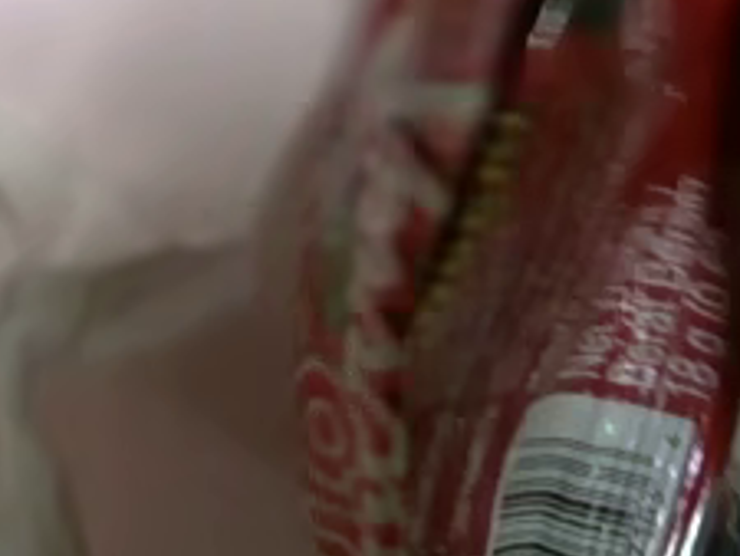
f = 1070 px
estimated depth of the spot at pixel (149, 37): 10.6 centimetres
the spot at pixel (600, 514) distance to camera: 10.3 centimetres
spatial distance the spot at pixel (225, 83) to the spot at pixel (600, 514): 5.6 centimetres
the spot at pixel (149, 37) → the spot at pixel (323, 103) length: 1.8 centimetres
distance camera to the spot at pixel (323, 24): 10.4 centimetres
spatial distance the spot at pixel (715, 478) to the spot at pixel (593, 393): 1.6 centimetres
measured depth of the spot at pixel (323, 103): 10.5 centimetres
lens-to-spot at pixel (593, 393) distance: 10.2 centimetres
